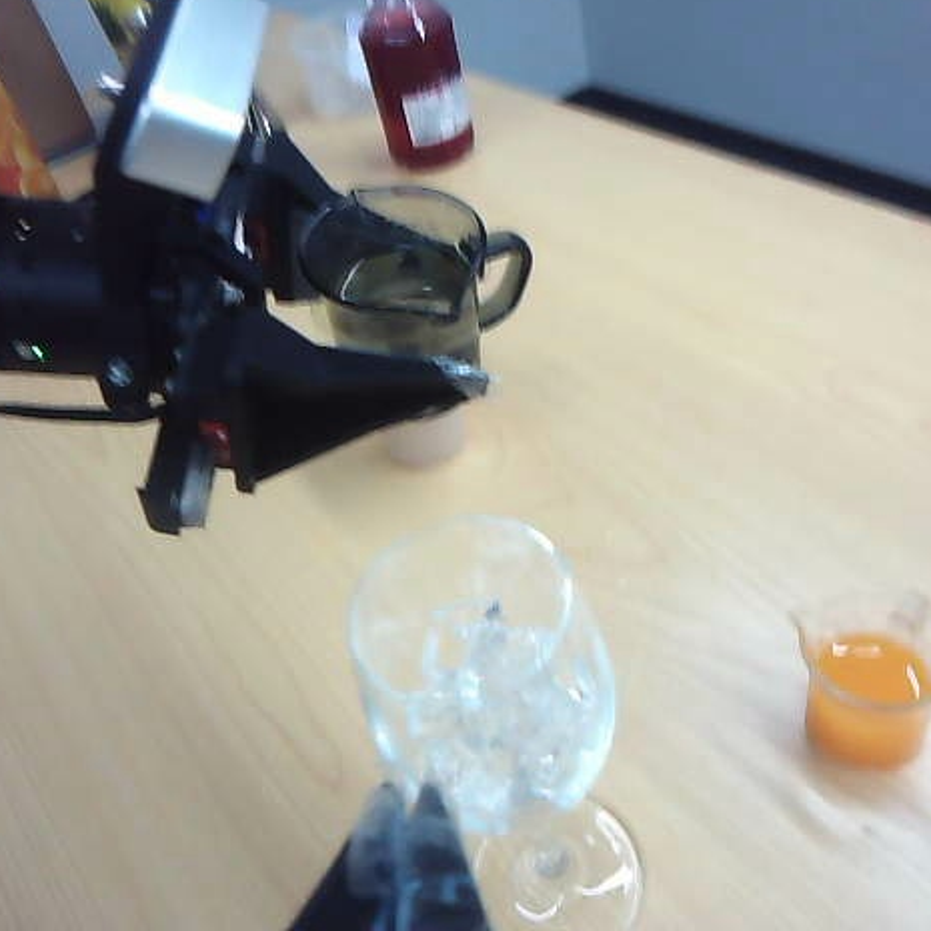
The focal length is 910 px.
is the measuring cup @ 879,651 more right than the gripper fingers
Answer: Yes.
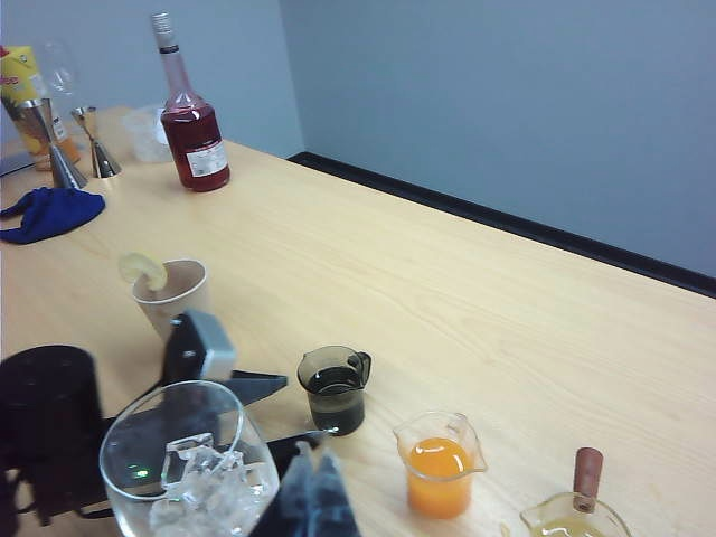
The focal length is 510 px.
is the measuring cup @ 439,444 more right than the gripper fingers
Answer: Yes.
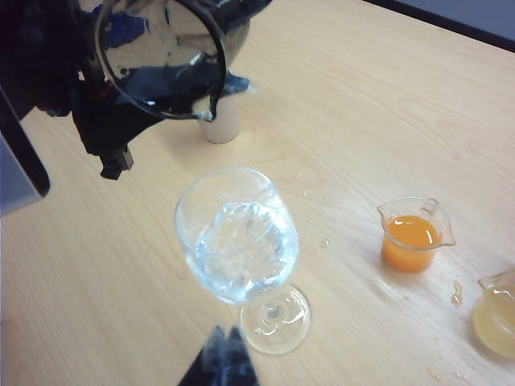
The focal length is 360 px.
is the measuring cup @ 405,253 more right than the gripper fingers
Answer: Yes.
